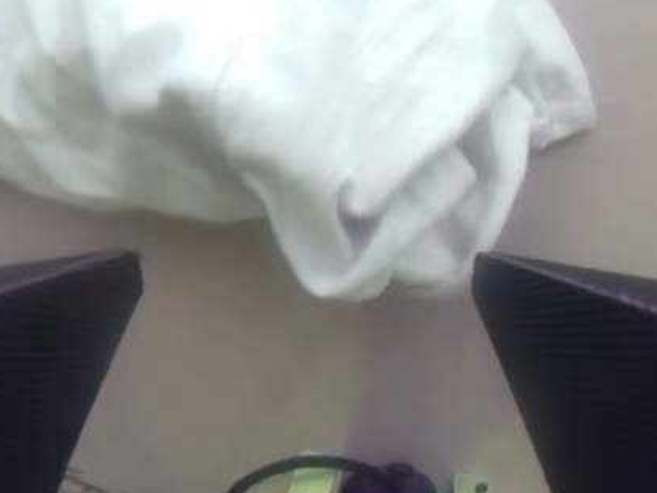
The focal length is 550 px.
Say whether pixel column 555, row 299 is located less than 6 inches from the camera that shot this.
yes
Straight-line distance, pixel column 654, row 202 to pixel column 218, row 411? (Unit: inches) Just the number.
9.9
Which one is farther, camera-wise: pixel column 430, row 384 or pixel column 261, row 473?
pixel column 261, row 473
